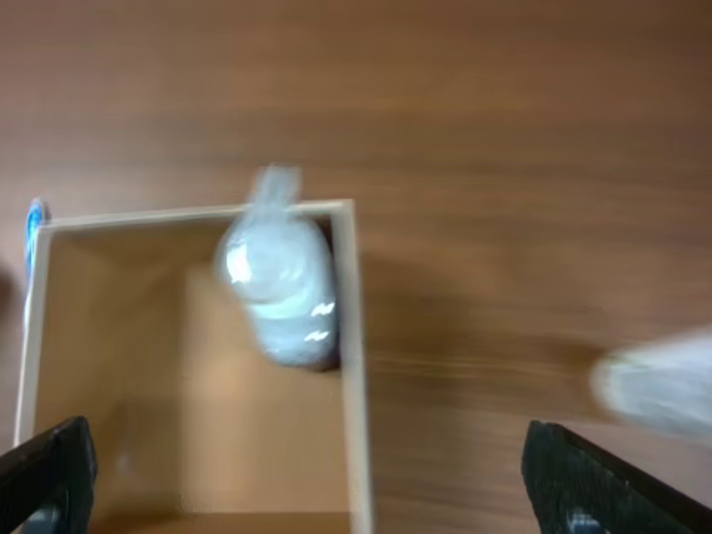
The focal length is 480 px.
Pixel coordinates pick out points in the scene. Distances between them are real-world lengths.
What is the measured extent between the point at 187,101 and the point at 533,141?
0.284 metres

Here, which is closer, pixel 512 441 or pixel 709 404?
pixel 709 404

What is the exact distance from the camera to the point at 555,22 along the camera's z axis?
0.400m

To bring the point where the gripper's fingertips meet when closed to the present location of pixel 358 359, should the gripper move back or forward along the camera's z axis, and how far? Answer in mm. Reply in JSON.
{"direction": "forward", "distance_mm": 154}

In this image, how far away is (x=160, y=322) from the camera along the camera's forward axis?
0.356 meters

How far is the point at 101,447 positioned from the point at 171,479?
2.10 inches

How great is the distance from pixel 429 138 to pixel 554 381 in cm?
20.0

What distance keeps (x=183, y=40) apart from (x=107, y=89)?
0.080 meters

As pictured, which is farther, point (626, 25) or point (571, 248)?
point (626, 25)

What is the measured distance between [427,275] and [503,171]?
0.100 metres

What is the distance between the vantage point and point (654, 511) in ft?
0.210

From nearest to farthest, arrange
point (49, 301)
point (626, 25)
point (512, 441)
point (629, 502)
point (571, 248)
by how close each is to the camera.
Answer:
point (629, 502) → point (49, 301) → point (512, 441) → point (571, 248) → point (626, 25)

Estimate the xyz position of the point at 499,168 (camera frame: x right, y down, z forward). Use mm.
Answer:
(108, -75, 374)

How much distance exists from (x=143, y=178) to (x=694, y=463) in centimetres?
44.5

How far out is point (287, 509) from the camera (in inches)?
12.77

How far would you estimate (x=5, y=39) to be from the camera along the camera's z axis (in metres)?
0.425

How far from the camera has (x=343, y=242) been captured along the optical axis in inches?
10.28

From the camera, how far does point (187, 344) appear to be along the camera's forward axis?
1.156 feet

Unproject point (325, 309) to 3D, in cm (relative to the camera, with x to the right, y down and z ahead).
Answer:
(-1.6, 2.2, 24.9)

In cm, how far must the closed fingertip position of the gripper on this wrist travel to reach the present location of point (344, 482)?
25.8

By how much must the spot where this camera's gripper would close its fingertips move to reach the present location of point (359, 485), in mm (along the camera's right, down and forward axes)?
(9, 73, 143)

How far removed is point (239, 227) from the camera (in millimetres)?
198

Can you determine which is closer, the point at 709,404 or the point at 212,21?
the point at 709,404

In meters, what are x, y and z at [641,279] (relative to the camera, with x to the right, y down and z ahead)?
(0.200, 0.009, 0.351)

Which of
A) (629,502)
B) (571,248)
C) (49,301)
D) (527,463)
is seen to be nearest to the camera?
(629,502)

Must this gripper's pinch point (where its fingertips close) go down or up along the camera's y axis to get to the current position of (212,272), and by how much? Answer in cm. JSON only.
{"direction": "up", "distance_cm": 3.0}

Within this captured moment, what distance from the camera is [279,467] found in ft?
1.084
